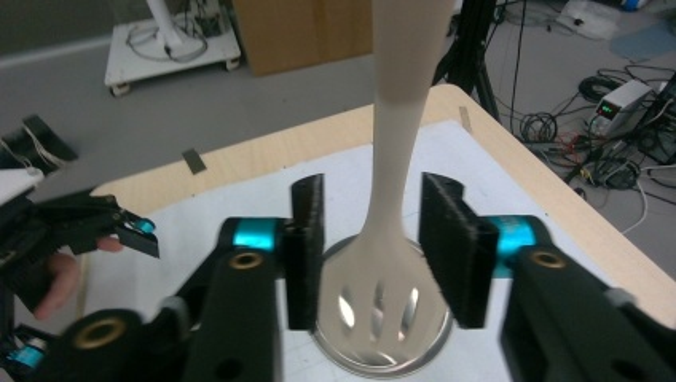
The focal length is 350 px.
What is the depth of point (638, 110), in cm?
135.6
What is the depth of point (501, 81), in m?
1.749
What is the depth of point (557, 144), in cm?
139.2
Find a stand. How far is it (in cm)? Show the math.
Pixel: (163, 45)
Opposite edges: (108, 54), (230, 25)
Span in the image = sqrt((230 - 108)^2 + (54 - 25)^2) = 125 px
Real span ≈ 69.3 cm
Distance from the camera = focal length * real span / span in the image = 350 * 69.3 / 125 = 194.0 cm
